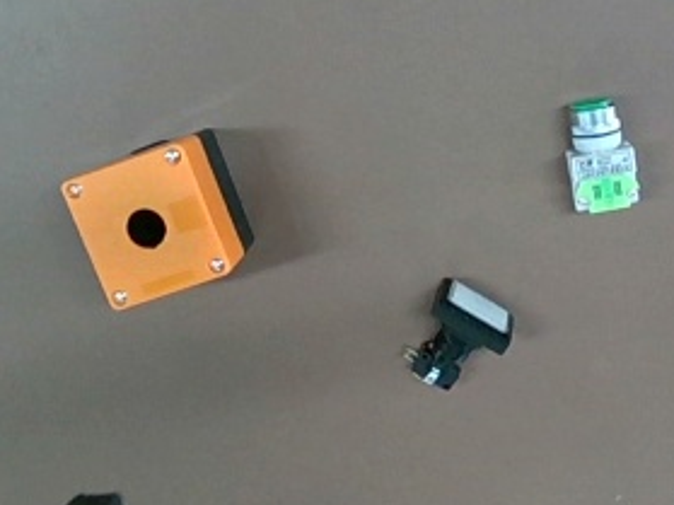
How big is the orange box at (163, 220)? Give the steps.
Physical span: about 8.6 cm
Edges: (88, 251), (236, 191)
Apparent span = sqrt((236 - 88)^2 + (251 - 191)^2) = 160 px
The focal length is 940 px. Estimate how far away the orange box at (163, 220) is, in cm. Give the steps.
Distance from the camera = focal length * physical span / apparent span = 940 * 8.6 / 160 = 50.5 cm
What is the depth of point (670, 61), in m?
0.554
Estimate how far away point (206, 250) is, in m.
0.506
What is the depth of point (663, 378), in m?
0.588
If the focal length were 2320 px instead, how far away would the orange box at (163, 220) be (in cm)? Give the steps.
Distance from the camera = focal length * physical span / apparent span = 2320 * 8.6 / 160 = 124.7 cm
